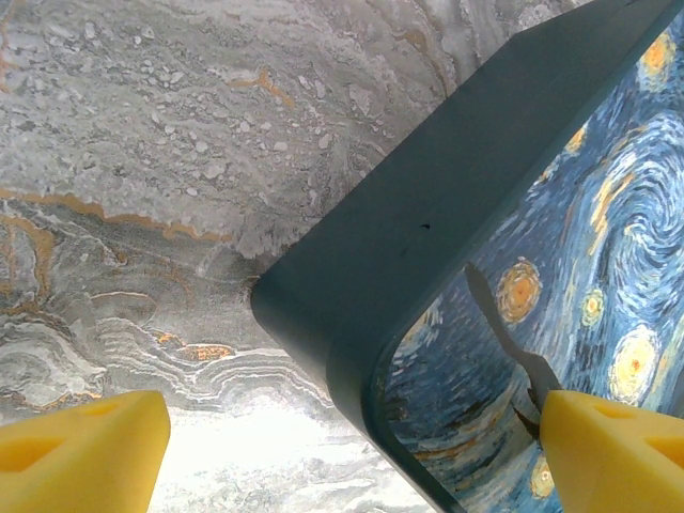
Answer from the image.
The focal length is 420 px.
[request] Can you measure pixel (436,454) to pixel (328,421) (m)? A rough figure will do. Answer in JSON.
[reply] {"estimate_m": 0.08}
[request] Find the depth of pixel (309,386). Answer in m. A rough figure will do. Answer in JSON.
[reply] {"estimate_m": 0.15}
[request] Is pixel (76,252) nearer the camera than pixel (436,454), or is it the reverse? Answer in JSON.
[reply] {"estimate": "pixel (436,454)"}
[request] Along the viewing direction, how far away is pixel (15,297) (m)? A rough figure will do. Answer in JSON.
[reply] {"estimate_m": 0.11}
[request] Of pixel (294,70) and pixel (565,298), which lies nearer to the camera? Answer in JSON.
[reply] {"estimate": "pixel (565,298)"}
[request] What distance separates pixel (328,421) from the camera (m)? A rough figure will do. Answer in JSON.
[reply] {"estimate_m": 0.15}
